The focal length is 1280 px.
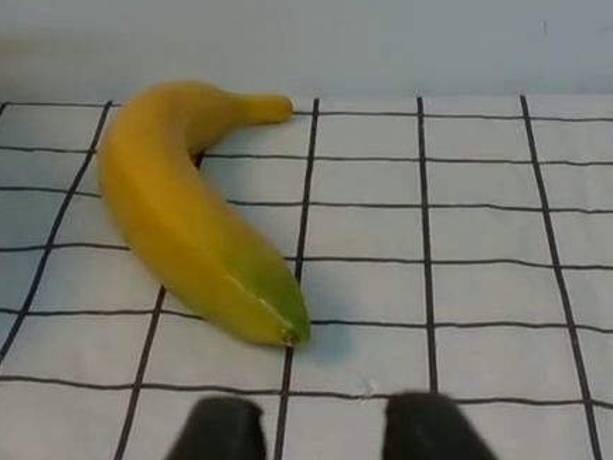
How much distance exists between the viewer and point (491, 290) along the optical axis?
0.47 m

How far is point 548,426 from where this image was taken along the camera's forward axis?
40.4 centimetres

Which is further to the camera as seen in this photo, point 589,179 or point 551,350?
point 589,179

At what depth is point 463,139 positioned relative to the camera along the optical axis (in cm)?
57.3

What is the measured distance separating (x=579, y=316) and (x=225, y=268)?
0.13 m

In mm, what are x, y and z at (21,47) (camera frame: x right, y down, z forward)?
(-134, -86, 598)

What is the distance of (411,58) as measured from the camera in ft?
2.00

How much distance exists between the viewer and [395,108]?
59.8cm

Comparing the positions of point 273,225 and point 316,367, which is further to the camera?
point 273,225

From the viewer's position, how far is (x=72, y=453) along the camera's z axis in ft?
1.29

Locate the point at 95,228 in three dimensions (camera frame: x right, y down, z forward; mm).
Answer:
(-83, -1, 503)

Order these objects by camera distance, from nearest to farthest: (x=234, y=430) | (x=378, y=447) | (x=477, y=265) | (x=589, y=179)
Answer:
(x=234, y=430), (x=378, y=447), (x=477, y=265), (x=589, y=179)

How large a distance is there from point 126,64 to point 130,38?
1.4 centimetres

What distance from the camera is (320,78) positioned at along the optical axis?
612 mm

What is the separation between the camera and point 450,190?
1.748ft

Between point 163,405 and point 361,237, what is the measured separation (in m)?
0.12

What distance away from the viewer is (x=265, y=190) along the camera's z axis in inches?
20.80

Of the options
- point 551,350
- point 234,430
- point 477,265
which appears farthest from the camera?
point 477,265

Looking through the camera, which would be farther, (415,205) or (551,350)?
(415,205)

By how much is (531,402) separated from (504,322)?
0.04 meters

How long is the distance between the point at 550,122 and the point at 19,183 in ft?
0.79

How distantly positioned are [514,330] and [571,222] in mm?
82

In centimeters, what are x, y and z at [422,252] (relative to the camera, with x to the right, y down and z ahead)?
(4.4, 0.9, 48.9)
